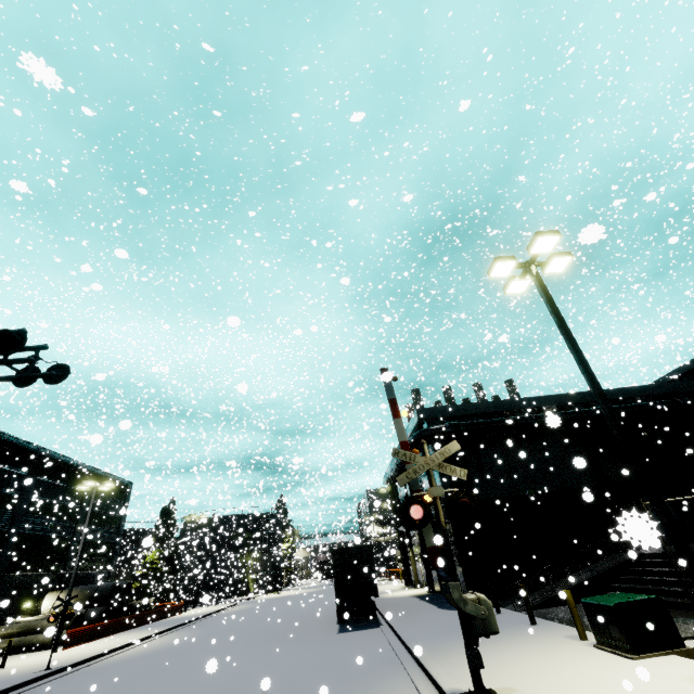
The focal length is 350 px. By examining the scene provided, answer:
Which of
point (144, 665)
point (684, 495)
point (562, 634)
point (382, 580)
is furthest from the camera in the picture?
point (382, 580)

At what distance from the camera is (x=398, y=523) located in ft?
123

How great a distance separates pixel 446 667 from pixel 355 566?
10170 mm

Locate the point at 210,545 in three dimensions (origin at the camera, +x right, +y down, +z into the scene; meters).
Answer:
(-22.78, 33.31, 58.09)

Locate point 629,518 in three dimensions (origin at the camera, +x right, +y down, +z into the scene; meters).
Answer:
(1.25, 0.76, 1.54)

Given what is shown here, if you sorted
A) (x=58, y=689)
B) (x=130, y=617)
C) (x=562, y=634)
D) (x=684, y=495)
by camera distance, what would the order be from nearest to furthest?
(x=562, y=634) < (x=58, y=689) < (x=684, y=495) < (x=130, y=617)

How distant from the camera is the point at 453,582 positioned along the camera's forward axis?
752 cm

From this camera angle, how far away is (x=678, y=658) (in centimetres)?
765

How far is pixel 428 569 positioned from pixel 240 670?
1837cm

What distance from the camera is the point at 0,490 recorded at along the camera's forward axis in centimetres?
2819

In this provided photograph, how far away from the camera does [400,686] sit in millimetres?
8977

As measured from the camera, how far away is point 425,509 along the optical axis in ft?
27.4

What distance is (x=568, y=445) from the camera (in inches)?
890

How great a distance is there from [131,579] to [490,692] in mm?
72448

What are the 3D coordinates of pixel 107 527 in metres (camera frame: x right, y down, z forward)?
(-28.17, 21.27, 40.88)

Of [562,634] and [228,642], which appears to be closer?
[562,634]

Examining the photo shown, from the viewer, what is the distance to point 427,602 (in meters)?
21.6

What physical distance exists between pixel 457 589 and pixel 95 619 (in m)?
35.9

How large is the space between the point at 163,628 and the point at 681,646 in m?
32.0

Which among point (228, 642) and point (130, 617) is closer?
point (228, 642)

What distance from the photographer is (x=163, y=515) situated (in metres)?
62.4

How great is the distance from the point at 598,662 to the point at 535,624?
16.5 ft

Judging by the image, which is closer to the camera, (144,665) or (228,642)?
(144,665)
